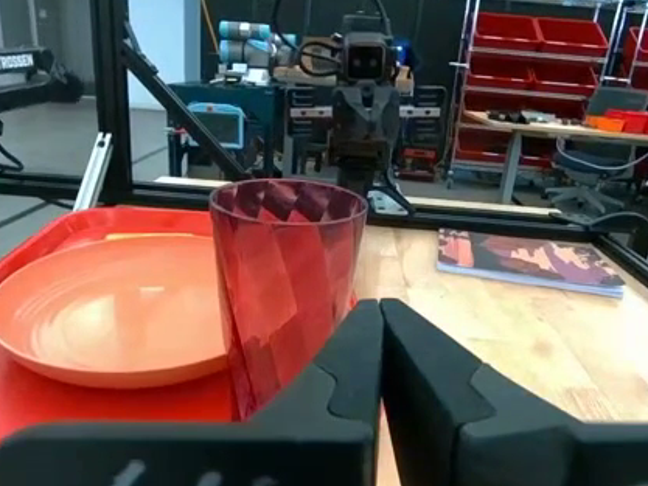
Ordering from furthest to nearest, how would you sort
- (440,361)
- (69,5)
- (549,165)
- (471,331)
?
(69,5)
(549,165)
(471,331)
(440,361)

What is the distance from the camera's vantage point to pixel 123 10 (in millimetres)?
657

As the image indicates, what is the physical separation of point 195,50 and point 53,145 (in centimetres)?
151.4

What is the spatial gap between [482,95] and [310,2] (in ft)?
5.045

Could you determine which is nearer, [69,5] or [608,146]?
[608,146]

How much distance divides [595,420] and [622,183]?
3986mm

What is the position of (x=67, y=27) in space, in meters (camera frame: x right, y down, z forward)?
(-2.414, -2.034, 4.667)

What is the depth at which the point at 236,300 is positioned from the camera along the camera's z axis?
26.7 cm

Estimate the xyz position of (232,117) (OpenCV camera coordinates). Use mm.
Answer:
(-440, -605, 2402)

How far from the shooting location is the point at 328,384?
0.067 meters

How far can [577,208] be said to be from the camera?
12.282ft

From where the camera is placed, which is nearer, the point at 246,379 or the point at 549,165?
the point at 246,379

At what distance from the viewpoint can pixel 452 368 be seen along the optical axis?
72mm

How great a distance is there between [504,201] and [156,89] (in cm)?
306.3

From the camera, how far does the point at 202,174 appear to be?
8.896ft

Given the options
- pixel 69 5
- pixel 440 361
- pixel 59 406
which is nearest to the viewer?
pixel 440 361

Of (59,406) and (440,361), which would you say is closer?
(440,361)

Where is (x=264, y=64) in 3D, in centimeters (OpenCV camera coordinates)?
(-30.1, -91.0, 253.7)

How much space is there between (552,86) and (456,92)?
73.6 centimetres

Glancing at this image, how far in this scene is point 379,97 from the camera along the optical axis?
21.25 inches

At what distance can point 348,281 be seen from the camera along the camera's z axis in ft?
0.898

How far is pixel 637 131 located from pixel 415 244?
2.907 m

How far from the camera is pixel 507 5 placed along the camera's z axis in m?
3.951
